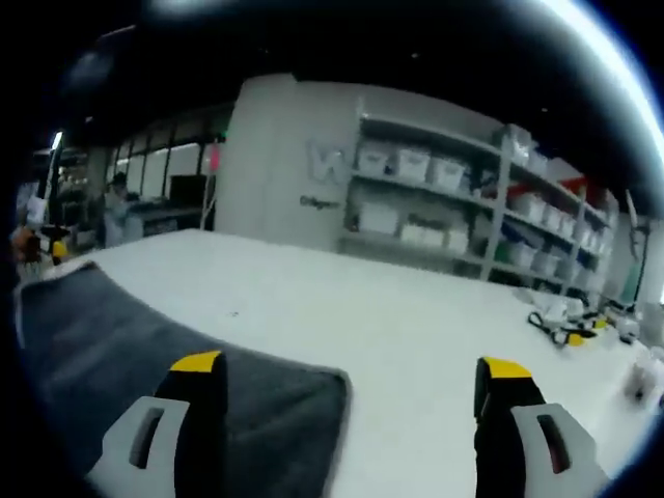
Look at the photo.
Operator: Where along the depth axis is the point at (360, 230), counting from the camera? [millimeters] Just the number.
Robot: 2154
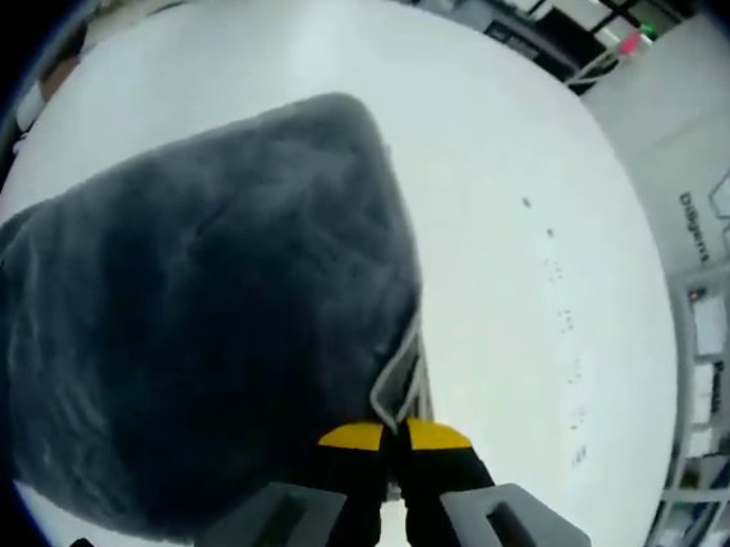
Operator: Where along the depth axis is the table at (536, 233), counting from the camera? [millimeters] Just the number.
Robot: 185
